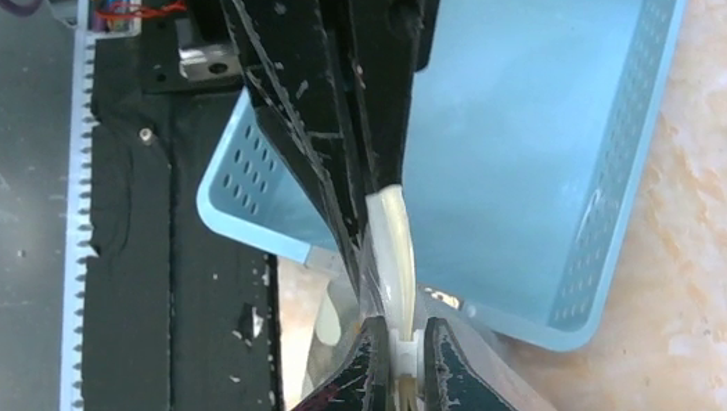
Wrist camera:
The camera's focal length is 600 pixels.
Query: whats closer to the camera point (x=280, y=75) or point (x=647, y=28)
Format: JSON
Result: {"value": "point (x=280, y=75)"}
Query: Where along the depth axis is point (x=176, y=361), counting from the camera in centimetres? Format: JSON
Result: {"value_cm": 37}
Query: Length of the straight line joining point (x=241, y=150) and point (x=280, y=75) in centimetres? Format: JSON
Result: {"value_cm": 20}
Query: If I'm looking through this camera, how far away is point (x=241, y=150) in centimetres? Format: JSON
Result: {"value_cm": 33}
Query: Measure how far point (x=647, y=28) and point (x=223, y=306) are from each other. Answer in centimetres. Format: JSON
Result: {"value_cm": 32}
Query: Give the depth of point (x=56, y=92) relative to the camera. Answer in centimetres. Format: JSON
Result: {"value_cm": 43}
